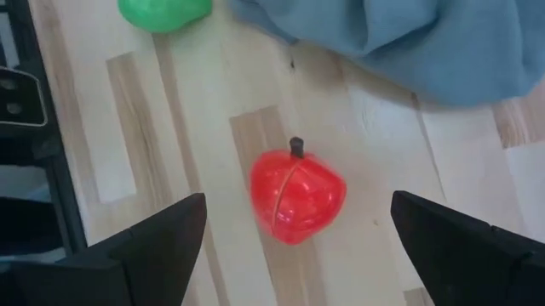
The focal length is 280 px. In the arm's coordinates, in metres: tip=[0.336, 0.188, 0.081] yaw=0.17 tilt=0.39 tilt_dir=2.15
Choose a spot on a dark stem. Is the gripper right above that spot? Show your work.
Dark stem: at (296, 147)
Spot straight below the gripper: (305, 188)
Gap right in the picture ≈ -0.005 m
Gap up in the picture ≈ 0.022 m
Picture right, in the arm's axes = (cos(yaw), sin(yaw)) = (cos(0.17), sin(0.17)) = (0.986, 0.169)
Picture up, in the arm's axes = (-sin(yaw), cos(yaw)) = (-0.169, 0.986)
Move = gap right * picture right + gap up * picture up = -0.005 * (0.986, 0.169) + 0.022 * (-0.169, 0.986) = (-0.009, 0.021) m
Goal = tip + move = (0.336, 0.188) + (-0.009, 0.021) = (0.327, 0.209) m
Length of the move = sqrt((-0.009)^2 + 0.021^2) = 0.023 m
Lined up (within 0.02 m)? 0.023 >= 0.02, so no
